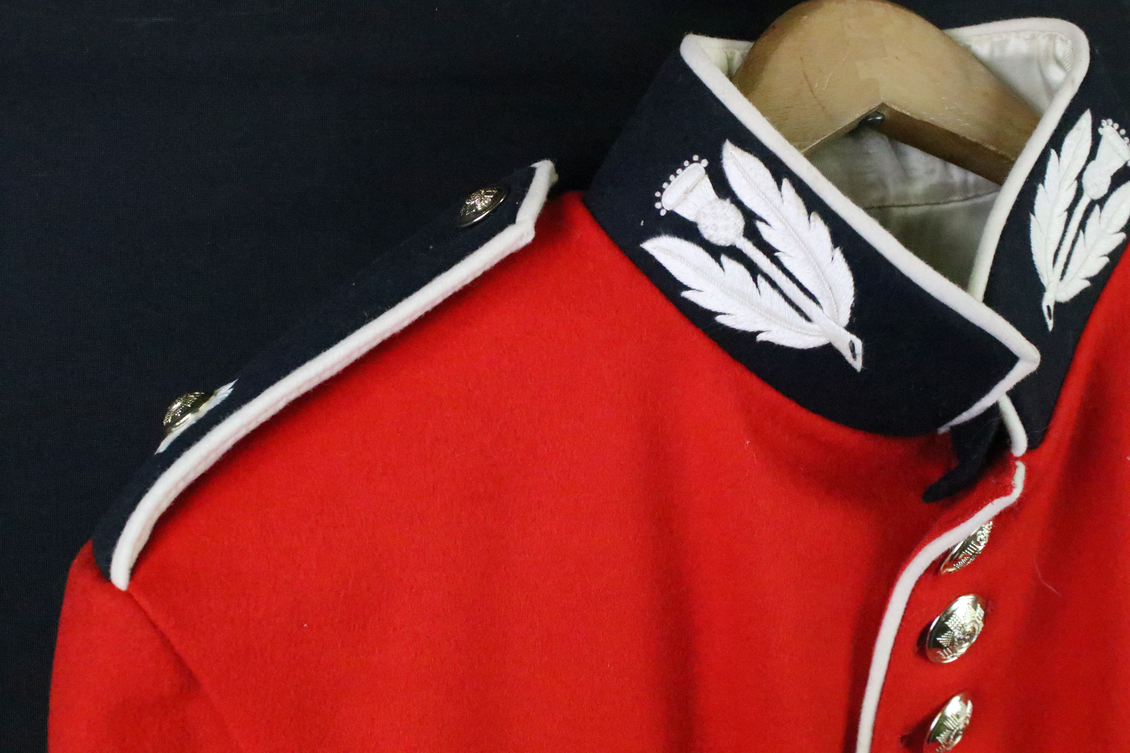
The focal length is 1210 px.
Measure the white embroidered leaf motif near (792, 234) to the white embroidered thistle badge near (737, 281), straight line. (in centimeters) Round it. Looks like 2 centimetres.
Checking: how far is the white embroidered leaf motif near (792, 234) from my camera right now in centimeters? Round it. 29 centimetres or so.
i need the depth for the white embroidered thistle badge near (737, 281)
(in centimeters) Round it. It's 30 centimetres away.
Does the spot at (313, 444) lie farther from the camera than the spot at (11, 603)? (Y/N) N
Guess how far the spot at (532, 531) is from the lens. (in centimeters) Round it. Close to 31 centimetres.
